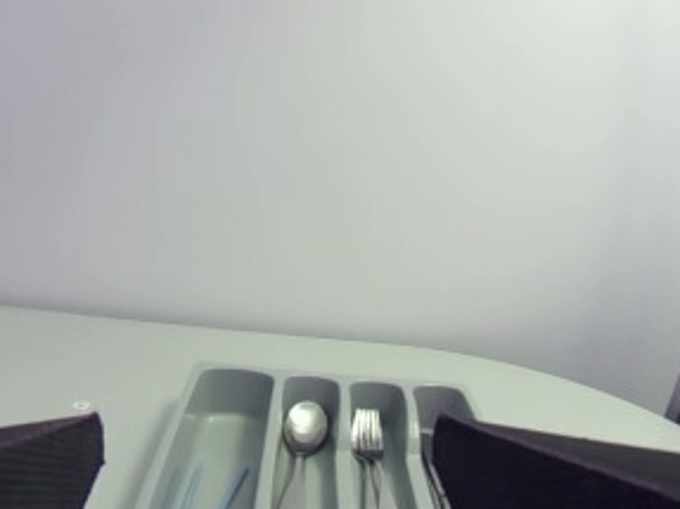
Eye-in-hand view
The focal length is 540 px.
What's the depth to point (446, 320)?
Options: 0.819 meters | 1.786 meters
0.819 meters
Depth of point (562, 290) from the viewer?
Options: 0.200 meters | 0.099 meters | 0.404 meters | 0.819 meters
0.819 meters
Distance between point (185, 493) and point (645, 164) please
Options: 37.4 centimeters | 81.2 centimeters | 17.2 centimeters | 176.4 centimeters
81.2 centimeters
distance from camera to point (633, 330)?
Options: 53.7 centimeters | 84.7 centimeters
84.7 centimeters
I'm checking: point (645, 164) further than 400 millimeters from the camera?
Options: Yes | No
Yes
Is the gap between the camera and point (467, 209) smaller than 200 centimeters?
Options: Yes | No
Yes
